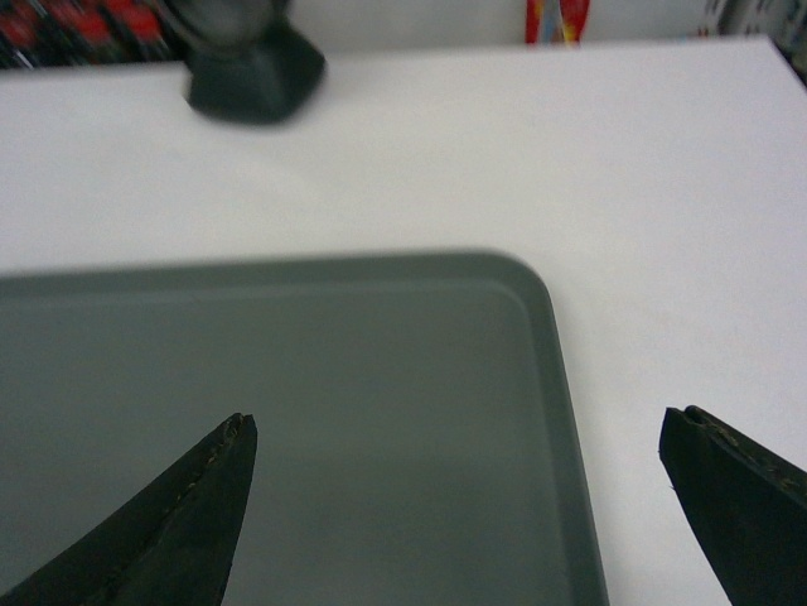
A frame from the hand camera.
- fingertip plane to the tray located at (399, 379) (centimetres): 11
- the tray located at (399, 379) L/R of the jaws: left
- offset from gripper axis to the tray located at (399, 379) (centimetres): 2 to the left / 7 down
